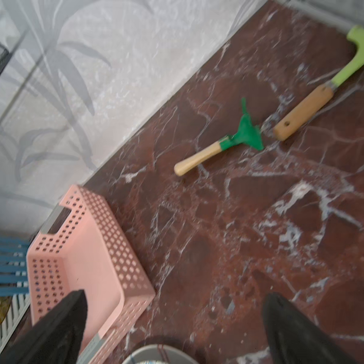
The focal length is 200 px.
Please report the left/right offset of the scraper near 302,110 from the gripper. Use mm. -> Right by 165 millimeters
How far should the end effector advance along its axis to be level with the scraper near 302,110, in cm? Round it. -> Roughly 23 centimeters
